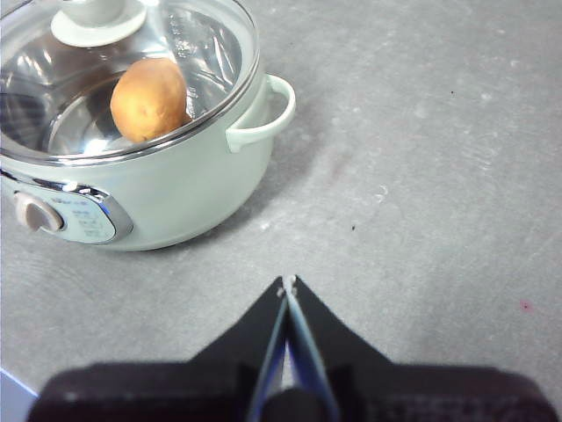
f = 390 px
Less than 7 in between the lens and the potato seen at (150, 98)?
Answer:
No.
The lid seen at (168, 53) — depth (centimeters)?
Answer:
40.0
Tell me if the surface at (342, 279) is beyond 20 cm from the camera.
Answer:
Yes.
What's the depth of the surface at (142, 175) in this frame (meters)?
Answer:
0.277
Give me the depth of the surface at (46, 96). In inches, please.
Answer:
15.0
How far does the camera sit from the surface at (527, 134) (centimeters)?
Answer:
44.5
